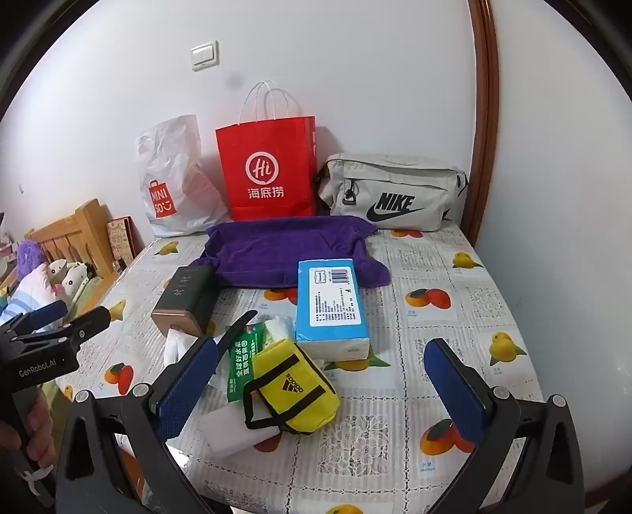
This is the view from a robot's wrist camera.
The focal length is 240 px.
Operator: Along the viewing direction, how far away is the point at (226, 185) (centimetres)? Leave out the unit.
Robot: 57.8
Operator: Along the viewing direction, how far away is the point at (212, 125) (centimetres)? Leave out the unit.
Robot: 57.7
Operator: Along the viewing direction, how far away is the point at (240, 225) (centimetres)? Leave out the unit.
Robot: 56.6
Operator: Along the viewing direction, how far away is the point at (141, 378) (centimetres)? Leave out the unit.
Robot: 26.7
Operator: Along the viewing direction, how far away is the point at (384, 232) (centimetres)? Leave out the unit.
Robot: 58.1
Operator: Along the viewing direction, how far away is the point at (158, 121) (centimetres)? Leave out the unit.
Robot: 55.0
